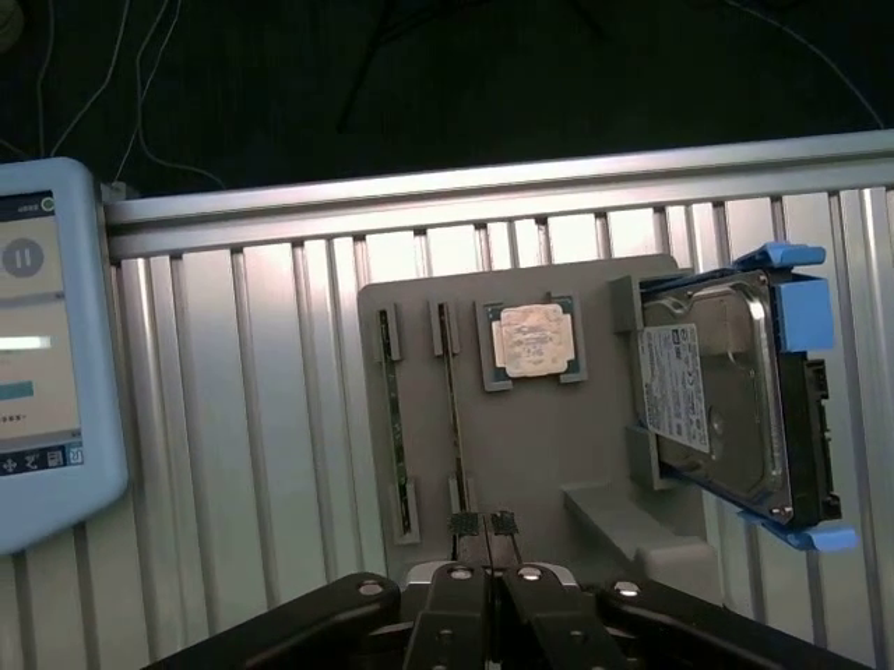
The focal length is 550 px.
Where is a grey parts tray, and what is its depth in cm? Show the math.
Position in the image: (545, 438)
Edges: (374, 441), (635, 414)
Apparent size = √((635 - 374)² + (441 - 414)²) = 262 px
Actual size ≈ 16.8 cm
Distance from the camera = focal length × actual size / apparent size = 550 × 16.8 / 262 = 35.3 cm
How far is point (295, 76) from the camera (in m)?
1.206
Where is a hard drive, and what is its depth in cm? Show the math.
Position in the image: (734, 404)
Edges: (721, 272), (747, 510)
Apparent size = √((747 - 721)² + (510 - 272)²) = 239 px
Actual size ≈ 10.2 cm
Distance from the camera = focal length × actual size / apparent size = 550 × 10.2 / 239 = 23.5 cm
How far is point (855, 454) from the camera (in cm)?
36.4
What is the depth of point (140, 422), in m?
0.352
